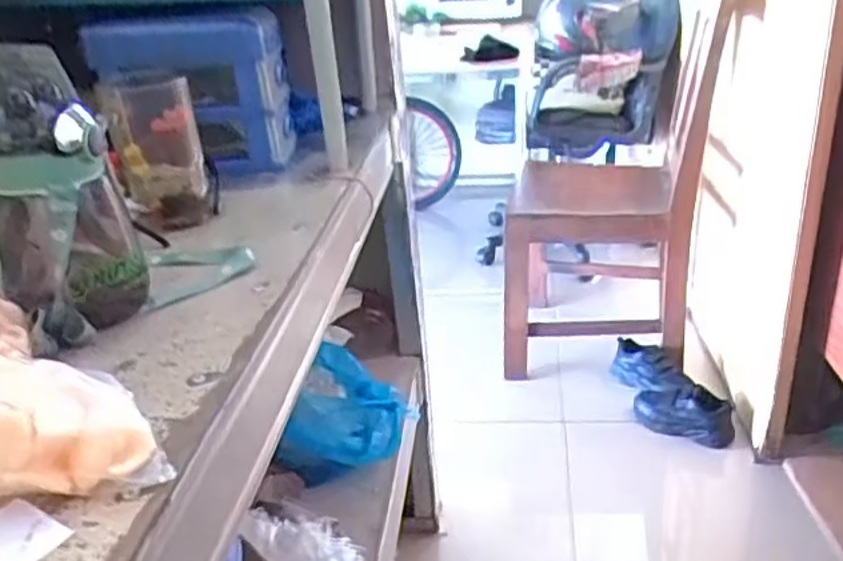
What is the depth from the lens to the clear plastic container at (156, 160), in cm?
66.5
